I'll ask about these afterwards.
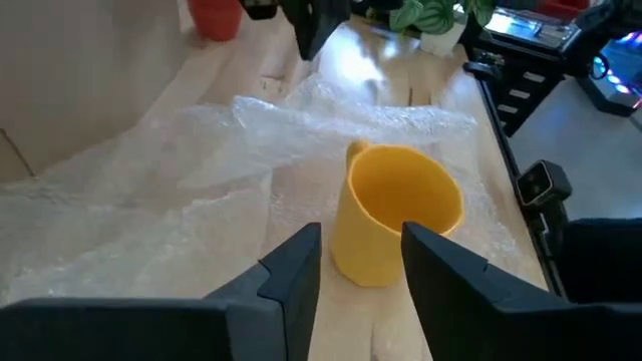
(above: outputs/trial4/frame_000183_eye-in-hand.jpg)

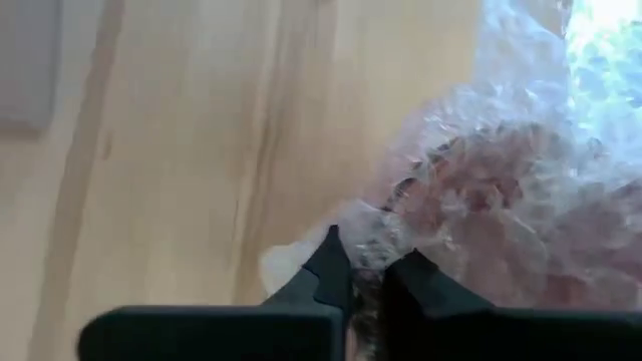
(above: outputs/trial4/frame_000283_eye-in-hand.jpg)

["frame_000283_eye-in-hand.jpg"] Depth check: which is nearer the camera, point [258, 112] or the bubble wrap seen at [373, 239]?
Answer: the bubble wrap seen at [373, 239]
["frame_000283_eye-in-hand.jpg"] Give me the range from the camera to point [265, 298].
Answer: approximately 201 mm
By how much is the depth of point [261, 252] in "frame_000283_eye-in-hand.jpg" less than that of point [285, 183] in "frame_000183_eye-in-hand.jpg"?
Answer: 142 mm
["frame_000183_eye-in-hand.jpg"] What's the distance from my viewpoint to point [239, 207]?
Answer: approximately 313 mm
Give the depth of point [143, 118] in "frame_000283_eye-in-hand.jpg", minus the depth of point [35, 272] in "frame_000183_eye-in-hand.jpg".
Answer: -36 mm
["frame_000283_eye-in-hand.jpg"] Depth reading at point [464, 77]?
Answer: approximately 225 mm
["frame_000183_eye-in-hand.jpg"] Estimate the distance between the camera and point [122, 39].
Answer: approximately 291 mm
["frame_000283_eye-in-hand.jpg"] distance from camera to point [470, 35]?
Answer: approximately 228 mm
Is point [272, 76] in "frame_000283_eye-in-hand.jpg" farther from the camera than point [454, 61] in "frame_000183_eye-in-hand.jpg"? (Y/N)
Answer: N
